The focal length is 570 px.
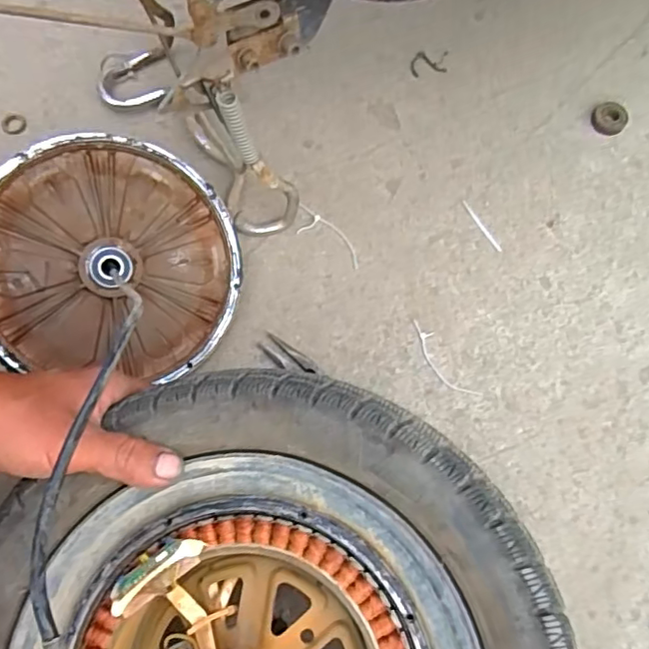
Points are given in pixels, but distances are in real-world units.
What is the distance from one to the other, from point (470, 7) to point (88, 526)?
621 mm

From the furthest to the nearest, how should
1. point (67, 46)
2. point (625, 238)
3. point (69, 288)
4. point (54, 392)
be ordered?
point (67, 46) → point (625, 238) → point (69, 288) → point (54, 392)

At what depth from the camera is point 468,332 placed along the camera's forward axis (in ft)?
1.709

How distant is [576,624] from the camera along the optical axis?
45.0cm

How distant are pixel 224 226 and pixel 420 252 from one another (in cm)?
18.5

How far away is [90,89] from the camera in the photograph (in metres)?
0.586

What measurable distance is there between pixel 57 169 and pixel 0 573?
305mm

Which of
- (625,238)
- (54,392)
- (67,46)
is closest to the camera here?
(54,392)

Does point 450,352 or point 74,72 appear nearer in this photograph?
point 450,352

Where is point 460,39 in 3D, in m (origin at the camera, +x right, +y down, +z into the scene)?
(0.147, -0.308, 0.614)

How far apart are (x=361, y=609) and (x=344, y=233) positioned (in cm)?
33.7

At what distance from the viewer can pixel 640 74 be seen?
603 mm

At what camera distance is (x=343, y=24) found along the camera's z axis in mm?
617

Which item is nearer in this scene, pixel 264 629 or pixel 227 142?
pixel 264 629

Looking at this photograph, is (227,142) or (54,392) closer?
(54,392)

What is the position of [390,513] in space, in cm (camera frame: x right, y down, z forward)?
(3.8, 10.7, 32.2)

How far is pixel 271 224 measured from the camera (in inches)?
21.37

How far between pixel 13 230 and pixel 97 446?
0.238 m

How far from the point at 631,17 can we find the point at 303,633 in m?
0.686

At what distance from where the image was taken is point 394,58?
60.6 centimetres

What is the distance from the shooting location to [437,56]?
0.610 meters

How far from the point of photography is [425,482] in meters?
0.317

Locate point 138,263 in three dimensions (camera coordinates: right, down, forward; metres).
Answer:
(-0.159, -0.052, 0.485)
